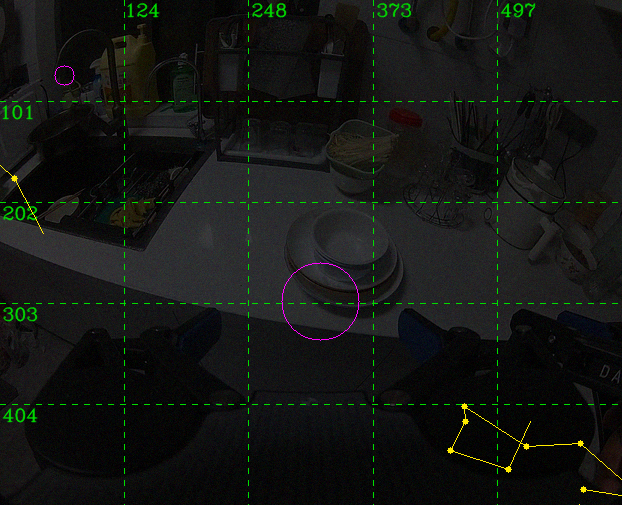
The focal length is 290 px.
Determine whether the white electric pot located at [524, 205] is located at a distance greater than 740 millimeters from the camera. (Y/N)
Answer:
N
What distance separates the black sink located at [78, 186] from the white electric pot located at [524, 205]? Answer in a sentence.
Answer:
The Euclidean distance from the black sink located at [78, 186] to the white electric pot located at [524, 205] measures 1364 millimeters.
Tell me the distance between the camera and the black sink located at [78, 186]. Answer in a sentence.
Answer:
The distance from the camera to the black sink located at [78, 186] is 793 millimeters.
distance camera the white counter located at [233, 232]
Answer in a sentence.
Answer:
Measured from the camera, the white counter located at [233, 232] is 524 millimeters away.
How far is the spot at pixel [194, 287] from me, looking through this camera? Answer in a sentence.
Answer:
Along the camera's viewing axis, the spot at pixel [194, 287] is 429 millimeters out.
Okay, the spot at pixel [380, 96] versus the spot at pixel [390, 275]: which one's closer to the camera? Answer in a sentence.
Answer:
Comparing the spot at pixel [380, 96] with the spot at pixel [390, 275], the nearer to the camera is the spot at pixel [390, 275].
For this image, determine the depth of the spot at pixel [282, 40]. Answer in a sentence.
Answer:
Seen from the camera, the spot at pixel [282, 40] lies at a depth of 490 millimeters.
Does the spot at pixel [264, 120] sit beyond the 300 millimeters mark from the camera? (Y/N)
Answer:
Y
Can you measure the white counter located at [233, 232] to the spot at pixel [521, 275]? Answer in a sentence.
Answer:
The estimated distance from the spot at pixel [521, 275] to the white counter located at [233, 232] is 632 millimeters.
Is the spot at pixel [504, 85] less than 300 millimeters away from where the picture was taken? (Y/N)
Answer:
N
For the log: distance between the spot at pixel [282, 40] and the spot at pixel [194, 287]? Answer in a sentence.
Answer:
The spot at pixel [282, 40] and the spot at pixel [194, 287] are 505 millimeters apart.
